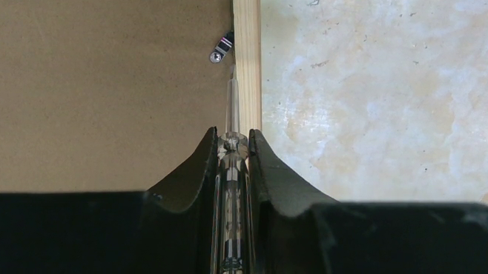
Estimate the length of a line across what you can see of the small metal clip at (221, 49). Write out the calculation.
Real span: about 2.2 cm
Opposite edges: (212, 62), (234, 33)
Span in the image = sqrt((234 - 212)^2 + (62 - 33)^2) = 36 px
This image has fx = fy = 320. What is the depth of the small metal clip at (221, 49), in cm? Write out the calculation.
Depth = focal length * real span / span in the image = 320 * 2.2 / 36 = 19.6 cm
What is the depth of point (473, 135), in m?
0.218
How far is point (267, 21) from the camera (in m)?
0.199
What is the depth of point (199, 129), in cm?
22.0
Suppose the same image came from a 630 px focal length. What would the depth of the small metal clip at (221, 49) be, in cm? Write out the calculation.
Depth = focal length * real span / span in the image = 630 * 2.2 / 36 = 38.5 cm
